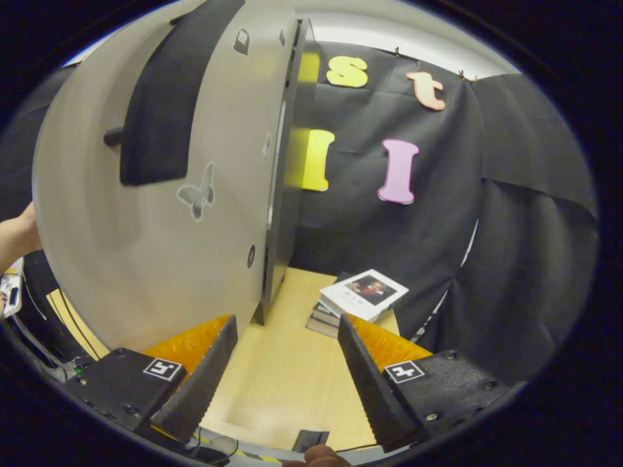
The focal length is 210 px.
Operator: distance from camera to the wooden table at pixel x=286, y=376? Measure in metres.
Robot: 0.347 m
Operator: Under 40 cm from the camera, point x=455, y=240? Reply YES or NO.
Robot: NO
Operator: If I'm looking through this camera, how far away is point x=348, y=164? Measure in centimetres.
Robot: 79.7 cm
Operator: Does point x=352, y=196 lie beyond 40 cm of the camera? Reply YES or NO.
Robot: YES
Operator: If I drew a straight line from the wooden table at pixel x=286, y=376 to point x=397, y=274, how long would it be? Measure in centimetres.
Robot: 70.6 cm
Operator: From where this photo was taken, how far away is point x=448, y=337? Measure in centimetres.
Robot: 70.7 cm
